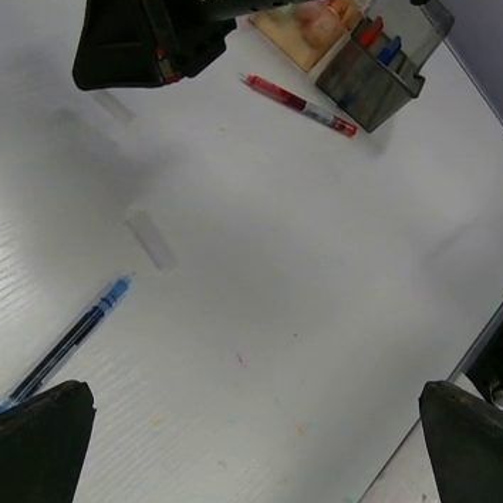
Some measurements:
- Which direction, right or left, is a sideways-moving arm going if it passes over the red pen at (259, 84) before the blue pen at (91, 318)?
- left
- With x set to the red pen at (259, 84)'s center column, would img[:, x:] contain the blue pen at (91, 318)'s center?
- no
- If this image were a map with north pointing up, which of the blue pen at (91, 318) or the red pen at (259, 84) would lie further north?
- the red pen
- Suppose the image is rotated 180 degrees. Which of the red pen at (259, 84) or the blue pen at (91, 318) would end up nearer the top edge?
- the blue pen
